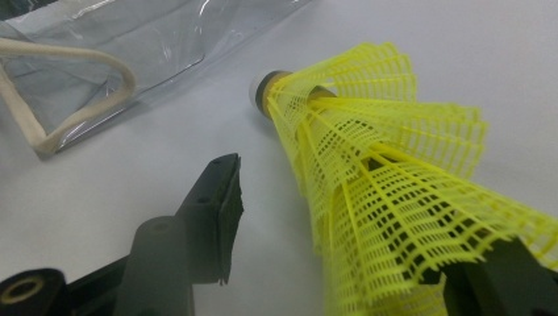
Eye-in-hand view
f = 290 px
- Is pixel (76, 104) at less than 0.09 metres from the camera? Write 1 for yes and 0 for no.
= 0
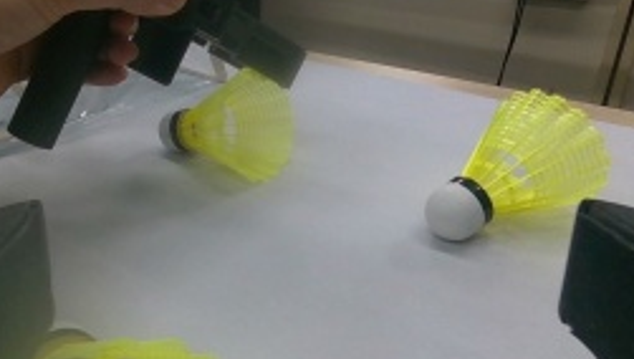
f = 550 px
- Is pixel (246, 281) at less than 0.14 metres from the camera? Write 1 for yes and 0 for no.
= 0
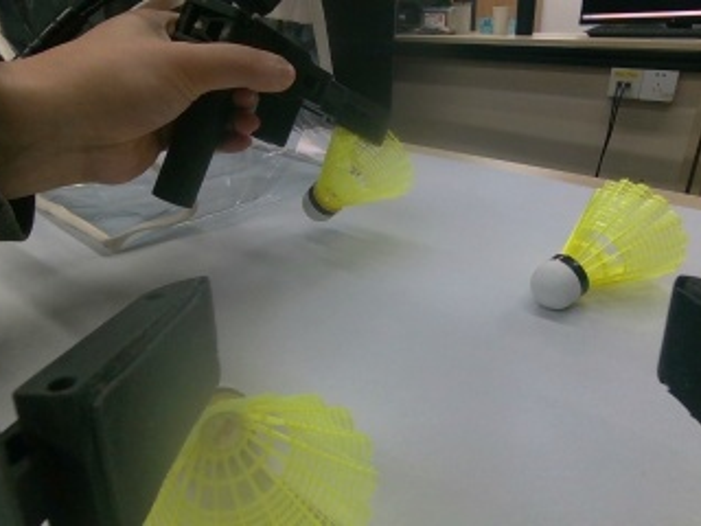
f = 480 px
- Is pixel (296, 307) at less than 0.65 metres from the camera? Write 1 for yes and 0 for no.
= 1
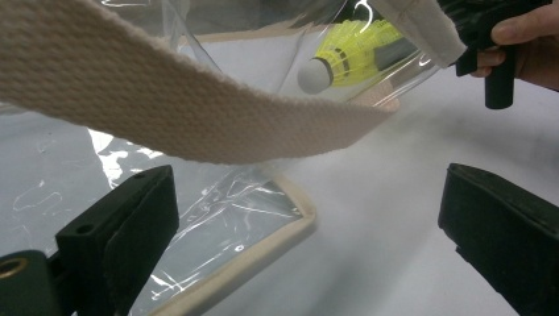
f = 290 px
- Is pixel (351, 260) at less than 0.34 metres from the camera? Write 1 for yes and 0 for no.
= 1
